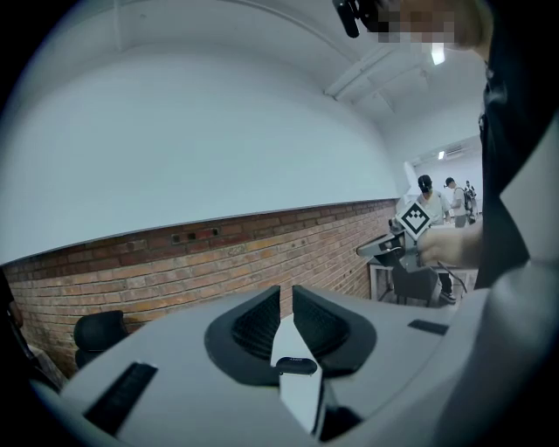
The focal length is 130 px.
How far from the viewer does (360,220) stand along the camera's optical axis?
1299mm

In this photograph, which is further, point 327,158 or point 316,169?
point 327,158

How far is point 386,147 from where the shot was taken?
1995 mm

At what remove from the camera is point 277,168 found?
2.254 feet

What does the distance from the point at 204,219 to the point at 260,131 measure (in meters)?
0.574

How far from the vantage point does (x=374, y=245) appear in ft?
0.898

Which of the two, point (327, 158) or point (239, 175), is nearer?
point (239, 175)

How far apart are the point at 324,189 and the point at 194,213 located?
771mm

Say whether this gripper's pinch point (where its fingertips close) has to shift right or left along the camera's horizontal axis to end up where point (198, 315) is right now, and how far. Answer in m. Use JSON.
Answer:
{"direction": "left", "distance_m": 0.056}

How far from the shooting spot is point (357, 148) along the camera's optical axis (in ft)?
4.033

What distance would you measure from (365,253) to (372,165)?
1.661m

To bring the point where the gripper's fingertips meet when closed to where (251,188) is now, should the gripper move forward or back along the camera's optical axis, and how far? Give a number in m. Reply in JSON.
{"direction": "forward", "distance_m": 0.497}

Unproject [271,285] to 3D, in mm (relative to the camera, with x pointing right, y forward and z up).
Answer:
(-56, 749, -375)

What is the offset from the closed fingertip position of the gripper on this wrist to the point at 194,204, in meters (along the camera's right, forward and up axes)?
(-0.359, 0.369, 0.132)

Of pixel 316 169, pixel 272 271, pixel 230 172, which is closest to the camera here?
pixel 230 172

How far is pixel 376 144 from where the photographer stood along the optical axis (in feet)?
5.501

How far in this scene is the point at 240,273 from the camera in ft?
2.214

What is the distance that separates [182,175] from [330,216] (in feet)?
3.398

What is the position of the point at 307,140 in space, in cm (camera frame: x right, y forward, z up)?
(19.5, 83.6, 59.2)

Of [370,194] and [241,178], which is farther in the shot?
[370,194]

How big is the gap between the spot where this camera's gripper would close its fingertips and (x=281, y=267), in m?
0.722

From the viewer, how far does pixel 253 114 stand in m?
0.648

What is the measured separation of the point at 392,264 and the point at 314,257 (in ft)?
2.257

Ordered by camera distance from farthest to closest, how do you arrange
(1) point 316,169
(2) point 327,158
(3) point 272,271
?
(2) point 327,158 > (1) point 316,169 > (3) point 272,271

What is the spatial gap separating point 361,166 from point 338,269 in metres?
1.076

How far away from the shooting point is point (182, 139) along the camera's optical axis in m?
0.460

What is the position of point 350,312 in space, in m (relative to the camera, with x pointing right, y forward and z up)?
(0.041, 0.062, -0.051)
